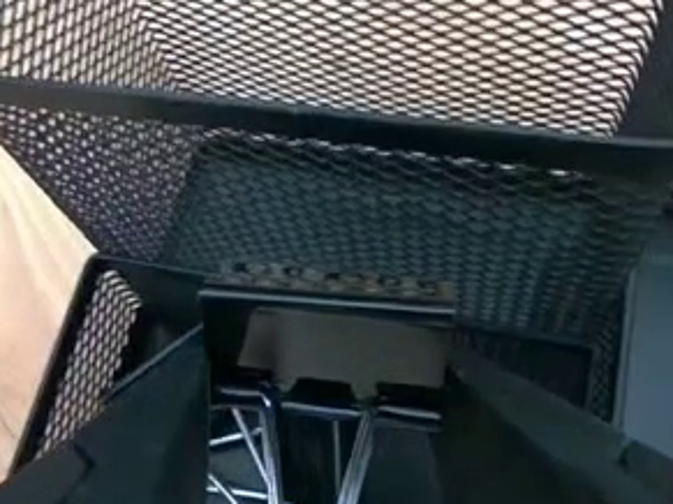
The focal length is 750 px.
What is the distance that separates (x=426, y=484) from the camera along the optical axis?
16.4 centimetres

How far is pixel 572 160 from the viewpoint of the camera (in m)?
0.094

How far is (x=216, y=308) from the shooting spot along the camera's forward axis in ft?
0.312

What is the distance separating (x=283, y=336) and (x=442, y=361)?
21mm

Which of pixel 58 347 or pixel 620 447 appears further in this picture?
pixel 58 347

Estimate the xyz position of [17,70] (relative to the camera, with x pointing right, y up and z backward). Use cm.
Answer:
(-4.9, 2.8, -11.0)

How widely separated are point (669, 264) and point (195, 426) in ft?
0.436

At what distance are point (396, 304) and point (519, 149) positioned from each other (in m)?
0.024

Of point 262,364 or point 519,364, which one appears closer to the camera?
point 262,364

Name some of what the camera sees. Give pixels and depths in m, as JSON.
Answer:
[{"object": "binder clip", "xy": [306, 435], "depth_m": 0.166}]

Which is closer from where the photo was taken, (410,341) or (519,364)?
(410,341)

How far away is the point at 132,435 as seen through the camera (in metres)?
0.073

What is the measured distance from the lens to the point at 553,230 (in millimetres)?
117

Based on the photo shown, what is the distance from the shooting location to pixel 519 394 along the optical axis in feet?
0.294

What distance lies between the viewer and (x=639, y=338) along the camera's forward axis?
0.568ft

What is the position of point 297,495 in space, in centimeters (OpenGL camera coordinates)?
(-0.9, -5.3, -16.1)

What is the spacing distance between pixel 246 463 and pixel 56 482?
10.9 centimetres

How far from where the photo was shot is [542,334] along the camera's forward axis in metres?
0.157
